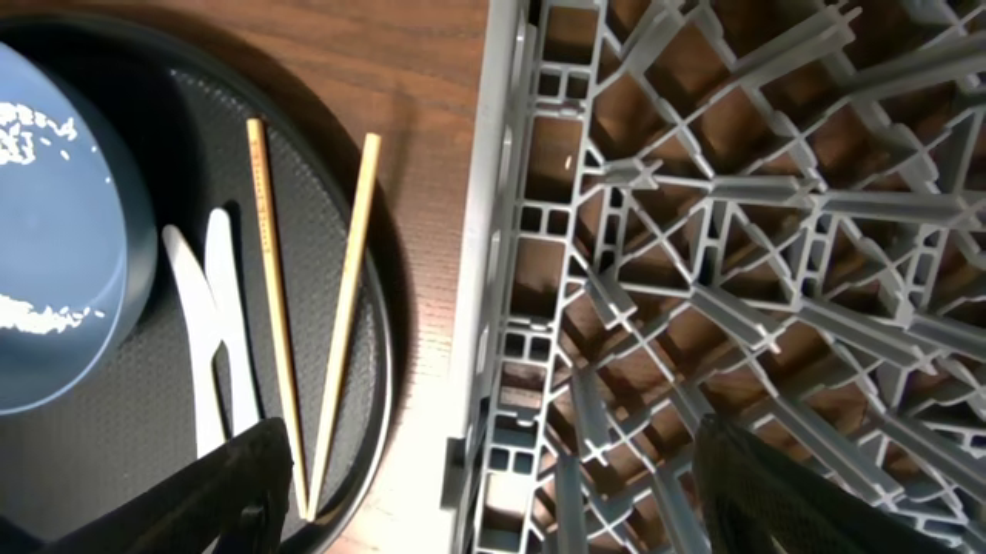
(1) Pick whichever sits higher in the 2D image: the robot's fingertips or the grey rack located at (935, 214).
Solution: the grey rack located at (935, 214)
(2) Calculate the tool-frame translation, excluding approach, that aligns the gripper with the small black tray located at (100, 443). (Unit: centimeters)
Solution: 25cm to the left and 16cm down
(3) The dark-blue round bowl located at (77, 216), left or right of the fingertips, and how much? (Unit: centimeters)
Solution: 24cm to the left
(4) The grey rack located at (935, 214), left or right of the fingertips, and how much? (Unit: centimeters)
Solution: 20cm to the right
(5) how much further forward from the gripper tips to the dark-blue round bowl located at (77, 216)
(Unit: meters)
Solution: 0.20m
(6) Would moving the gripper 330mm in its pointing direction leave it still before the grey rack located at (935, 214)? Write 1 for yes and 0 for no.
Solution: 0
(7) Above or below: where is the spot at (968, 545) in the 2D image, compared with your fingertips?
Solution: below
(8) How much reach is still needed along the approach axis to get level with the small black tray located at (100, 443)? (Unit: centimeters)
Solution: 17cm
